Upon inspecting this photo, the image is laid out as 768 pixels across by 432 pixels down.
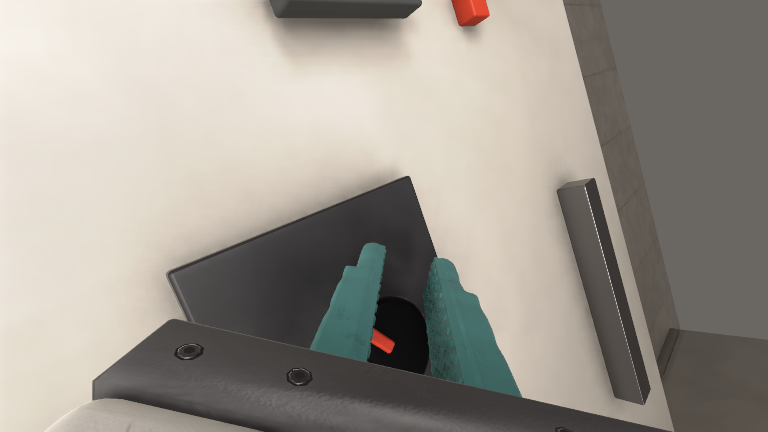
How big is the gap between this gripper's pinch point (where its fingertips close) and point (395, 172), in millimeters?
79

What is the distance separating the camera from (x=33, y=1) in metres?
0.132

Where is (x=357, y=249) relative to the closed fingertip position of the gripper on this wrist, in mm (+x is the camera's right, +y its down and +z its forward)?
(-25, -11, 5)

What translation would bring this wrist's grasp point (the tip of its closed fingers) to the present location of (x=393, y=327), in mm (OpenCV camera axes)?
(-6, 25, -15)

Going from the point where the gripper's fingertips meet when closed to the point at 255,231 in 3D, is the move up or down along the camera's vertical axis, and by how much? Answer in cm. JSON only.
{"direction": "up", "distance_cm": 2.2}

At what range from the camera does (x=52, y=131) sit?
0.432 ft

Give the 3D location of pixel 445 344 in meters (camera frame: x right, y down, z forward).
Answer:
(0.020, 0.042, 0.114)

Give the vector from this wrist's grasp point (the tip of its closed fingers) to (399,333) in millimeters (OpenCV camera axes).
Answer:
(-3, 28, -13)

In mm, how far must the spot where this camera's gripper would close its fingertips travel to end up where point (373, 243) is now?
23

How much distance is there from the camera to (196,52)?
166mm

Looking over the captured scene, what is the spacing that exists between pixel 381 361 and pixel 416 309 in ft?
0.104

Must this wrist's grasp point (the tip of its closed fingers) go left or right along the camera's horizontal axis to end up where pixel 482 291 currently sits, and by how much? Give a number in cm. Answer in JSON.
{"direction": "right", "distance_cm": 6.8}

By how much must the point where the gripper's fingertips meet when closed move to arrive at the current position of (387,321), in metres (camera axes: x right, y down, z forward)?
(-0.009, 0.021, -0.016)

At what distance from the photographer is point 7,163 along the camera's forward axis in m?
0.124

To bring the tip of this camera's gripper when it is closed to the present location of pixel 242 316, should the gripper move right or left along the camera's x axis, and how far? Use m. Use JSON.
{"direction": "left", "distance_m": 0.071}

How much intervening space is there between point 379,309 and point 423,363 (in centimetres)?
4.1

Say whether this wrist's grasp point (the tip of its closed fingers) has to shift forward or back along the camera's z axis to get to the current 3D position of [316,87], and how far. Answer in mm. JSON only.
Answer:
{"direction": "forward", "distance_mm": 22}

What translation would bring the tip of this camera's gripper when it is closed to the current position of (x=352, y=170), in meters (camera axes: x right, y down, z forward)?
(-0.030, -0.058, 0.031)

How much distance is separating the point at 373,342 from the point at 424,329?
35 millimetres

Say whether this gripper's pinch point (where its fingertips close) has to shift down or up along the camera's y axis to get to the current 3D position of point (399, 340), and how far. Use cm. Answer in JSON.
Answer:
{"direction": "down", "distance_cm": 3.1}
